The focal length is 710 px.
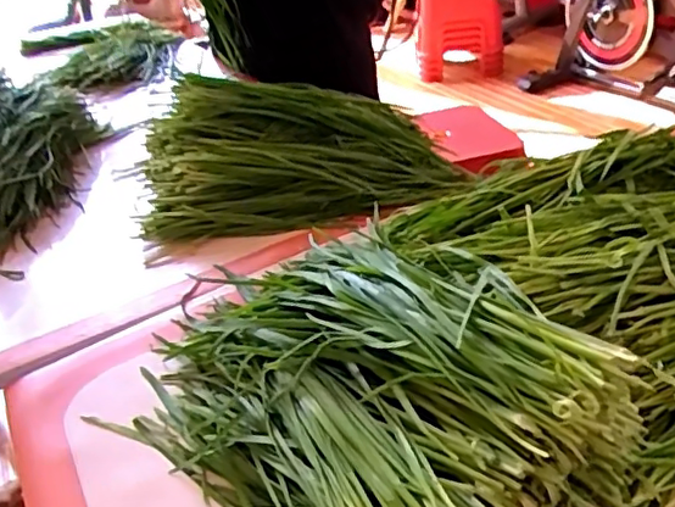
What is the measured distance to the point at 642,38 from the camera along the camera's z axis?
8.281 ft

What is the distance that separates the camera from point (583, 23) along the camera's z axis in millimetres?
2619

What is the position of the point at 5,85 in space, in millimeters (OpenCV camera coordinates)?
(-432, -218, 922)

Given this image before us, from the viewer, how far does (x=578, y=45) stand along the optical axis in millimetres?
2671

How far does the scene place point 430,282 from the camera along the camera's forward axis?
415 mm

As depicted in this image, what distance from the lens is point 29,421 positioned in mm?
510

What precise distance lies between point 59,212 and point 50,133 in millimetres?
121

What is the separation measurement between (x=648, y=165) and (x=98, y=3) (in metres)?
1.840

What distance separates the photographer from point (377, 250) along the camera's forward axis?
50.6 cm

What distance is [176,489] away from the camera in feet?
1.452

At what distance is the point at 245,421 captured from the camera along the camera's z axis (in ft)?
1.453

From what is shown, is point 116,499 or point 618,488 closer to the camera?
point 618,488

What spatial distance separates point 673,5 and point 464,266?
2.289 m

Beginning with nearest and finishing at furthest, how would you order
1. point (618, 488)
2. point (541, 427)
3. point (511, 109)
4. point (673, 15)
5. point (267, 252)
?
point (541, 427) → point (618, 488) → point (267, 252) → point (673, 15) → point (511, 109)

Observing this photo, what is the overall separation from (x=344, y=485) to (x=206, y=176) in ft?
1.373

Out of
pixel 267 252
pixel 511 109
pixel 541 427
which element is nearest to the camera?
pixel 541 427

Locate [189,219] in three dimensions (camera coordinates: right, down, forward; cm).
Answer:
(-14.4, -3.2, 68.7)

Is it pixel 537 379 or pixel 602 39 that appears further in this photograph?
pixel 602 39

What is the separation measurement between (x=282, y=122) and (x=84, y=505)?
0.432m

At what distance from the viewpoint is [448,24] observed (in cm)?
272.0

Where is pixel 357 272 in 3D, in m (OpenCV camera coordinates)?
(0.013, 0.012, 0.467)

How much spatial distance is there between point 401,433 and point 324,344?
0.246 feet

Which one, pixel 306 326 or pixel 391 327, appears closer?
pixel 391 327
